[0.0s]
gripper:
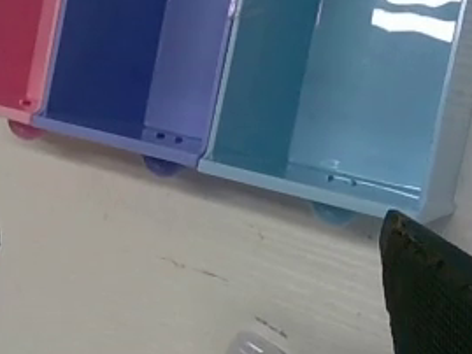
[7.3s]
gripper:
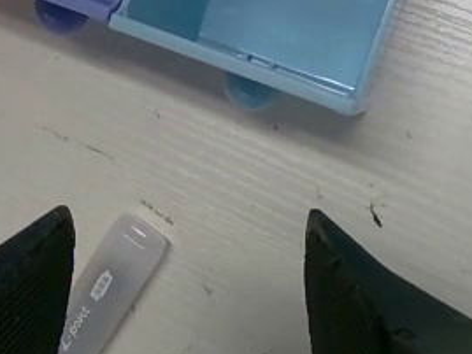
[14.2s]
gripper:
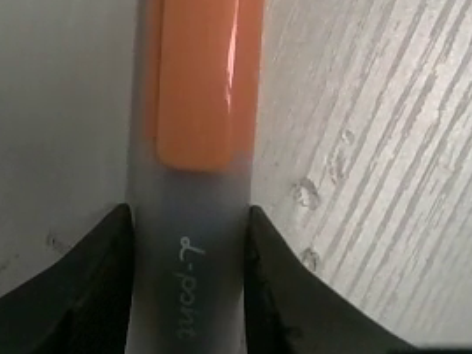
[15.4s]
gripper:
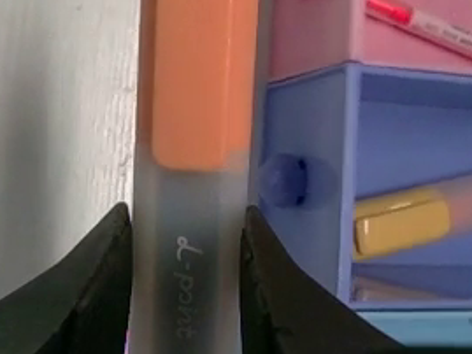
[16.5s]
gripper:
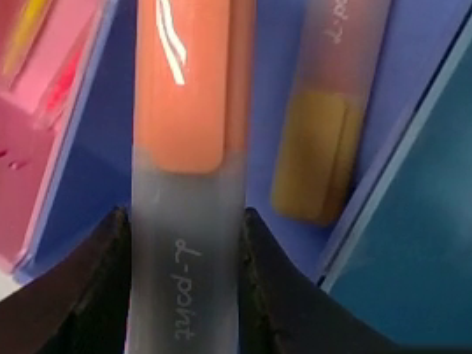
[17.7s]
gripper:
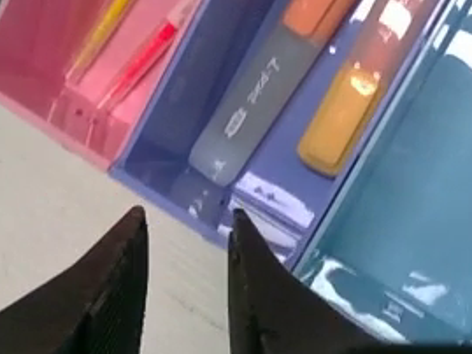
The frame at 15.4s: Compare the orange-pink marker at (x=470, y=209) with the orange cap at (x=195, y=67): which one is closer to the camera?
the orange cap
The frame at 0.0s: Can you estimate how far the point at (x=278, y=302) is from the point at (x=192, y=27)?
approx. 5.1 inches
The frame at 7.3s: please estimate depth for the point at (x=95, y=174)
approx. 11.0 inches
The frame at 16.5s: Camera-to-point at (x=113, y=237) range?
approx. 4.9 inches
